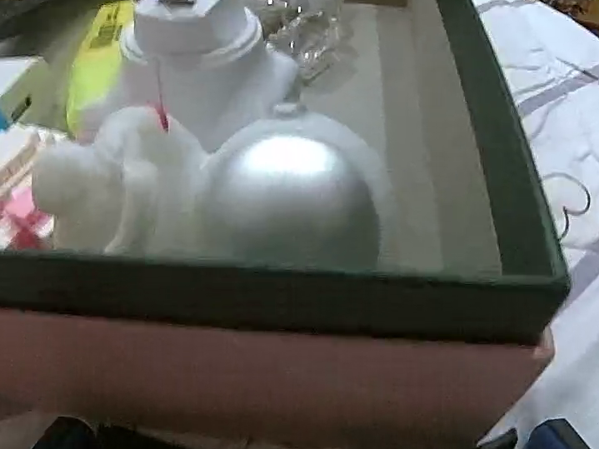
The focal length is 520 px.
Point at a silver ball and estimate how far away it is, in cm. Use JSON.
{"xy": [287, 198], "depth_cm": 8.7}
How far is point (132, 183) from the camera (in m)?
0.080
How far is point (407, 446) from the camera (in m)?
0.100
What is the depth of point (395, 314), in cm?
6.4
